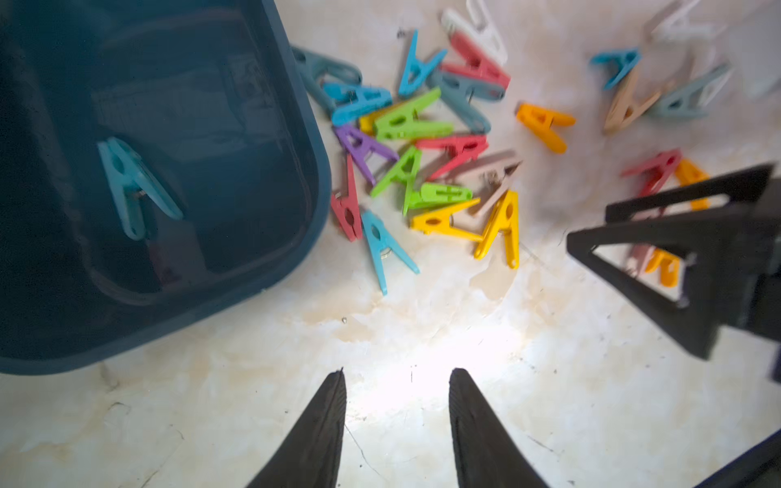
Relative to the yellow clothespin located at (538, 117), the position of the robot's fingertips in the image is lower.
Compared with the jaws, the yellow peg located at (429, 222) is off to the right.
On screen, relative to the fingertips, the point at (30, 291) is higher.
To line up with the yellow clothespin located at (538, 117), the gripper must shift right.
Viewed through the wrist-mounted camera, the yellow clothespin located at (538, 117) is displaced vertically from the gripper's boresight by 6.8 centimeters up.
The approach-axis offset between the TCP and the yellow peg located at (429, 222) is 12.0 centimeters.
